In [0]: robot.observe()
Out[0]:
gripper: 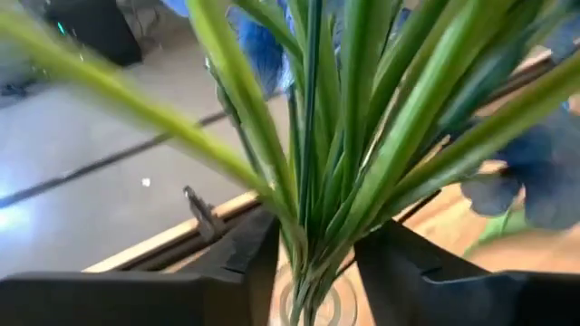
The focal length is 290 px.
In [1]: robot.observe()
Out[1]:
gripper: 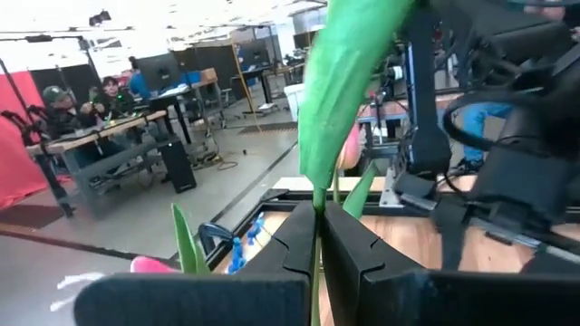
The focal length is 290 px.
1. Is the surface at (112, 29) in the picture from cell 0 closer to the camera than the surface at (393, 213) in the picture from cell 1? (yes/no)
No
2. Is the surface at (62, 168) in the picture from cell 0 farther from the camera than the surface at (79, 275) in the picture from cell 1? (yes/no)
No
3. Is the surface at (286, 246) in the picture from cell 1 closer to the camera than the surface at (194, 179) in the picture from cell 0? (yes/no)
Yes
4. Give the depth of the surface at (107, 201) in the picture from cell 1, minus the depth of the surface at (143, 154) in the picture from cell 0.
1.69 m
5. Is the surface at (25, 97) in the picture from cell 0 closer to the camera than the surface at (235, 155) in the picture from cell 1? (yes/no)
Yes
